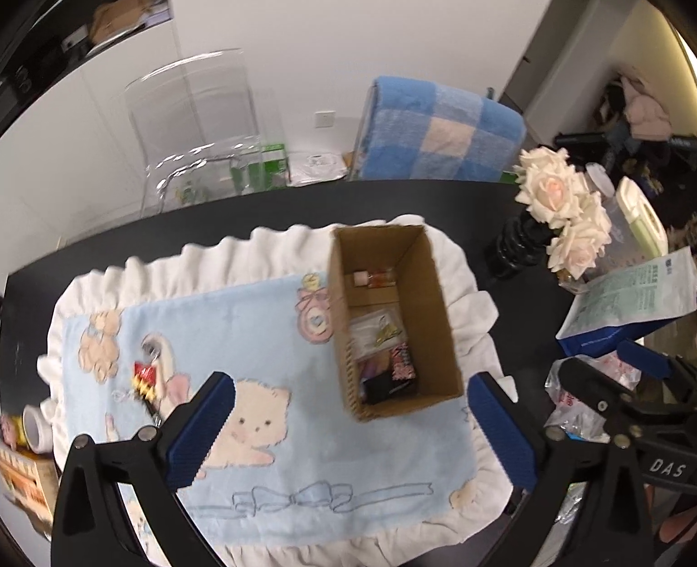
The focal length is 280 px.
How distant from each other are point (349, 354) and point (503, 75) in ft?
4.913

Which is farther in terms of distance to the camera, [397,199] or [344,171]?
[344,171]

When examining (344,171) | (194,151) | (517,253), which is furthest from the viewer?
(344,171)

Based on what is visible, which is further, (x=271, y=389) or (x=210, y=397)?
(x=271, y=389)

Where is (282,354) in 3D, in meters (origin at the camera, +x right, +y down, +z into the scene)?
(-0.093, 0.100, 0.375)

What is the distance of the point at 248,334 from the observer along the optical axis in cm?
37.9

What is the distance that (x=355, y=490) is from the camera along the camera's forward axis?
0.309 metres

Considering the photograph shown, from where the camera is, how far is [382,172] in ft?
2.307

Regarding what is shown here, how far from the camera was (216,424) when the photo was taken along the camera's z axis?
0.089 metres

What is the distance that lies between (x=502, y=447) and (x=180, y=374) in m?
0.414

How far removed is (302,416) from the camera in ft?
1.131

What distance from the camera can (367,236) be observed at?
31.6 cm

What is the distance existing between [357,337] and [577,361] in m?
0.299

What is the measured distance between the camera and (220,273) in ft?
1.333

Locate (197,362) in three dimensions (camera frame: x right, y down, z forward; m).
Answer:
(-0.222, 0.113, 0.354)

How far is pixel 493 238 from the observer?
1.655 ft

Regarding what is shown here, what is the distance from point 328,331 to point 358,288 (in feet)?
0.255

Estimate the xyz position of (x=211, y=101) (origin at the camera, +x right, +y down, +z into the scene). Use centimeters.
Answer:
(-56.5, -75.7, 86.4)

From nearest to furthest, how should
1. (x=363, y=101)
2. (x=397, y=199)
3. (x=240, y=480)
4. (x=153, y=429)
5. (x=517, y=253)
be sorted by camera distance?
(x=153, y=429) < (x=240, y=480) < (x=517, y=253) < (x=397, y=199) < (x=363, y=101)

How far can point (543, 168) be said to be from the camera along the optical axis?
29.5cm

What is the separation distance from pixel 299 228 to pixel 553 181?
1.236ft

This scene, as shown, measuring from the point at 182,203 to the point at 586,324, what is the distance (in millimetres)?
1577

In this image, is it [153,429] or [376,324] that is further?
[376,324]
